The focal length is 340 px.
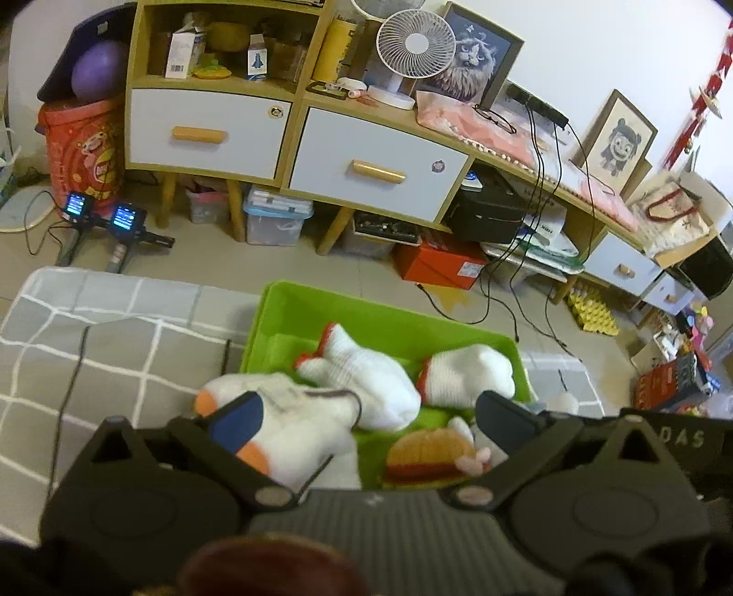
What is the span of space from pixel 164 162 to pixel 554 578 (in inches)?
33.33

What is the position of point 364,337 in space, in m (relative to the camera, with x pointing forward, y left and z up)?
(0.330, 0.009, -0.021)

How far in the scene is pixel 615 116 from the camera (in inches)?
32.07

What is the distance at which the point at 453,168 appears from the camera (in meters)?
0.710

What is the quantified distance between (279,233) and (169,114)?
1.372ft

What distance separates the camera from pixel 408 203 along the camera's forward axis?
776mm

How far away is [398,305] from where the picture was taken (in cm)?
89.0

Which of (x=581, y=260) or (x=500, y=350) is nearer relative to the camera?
(x=500, y=350)

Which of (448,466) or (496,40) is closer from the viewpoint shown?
(448,466)

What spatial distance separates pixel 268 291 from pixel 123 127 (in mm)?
845

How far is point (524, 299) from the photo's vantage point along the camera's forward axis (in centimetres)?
112.7

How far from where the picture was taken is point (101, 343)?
0.232 metres

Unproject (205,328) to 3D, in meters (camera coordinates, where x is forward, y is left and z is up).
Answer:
(0.296, 0.159, -0.012)

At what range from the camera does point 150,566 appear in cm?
3.4

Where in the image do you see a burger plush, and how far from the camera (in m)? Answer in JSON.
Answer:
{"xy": [426, 459], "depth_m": 0.214}

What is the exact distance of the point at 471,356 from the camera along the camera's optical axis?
0.961ft

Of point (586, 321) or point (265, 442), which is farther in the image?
point (586, 321)

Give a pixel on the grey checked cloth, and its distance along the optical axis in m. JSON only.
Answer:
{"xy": [115, 349], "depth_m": 0.236}

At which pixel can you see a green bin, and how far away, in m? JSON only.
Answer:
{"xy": [270, 317], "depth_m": 0.278}

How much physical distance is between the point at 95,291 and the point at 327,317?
0.826 feet
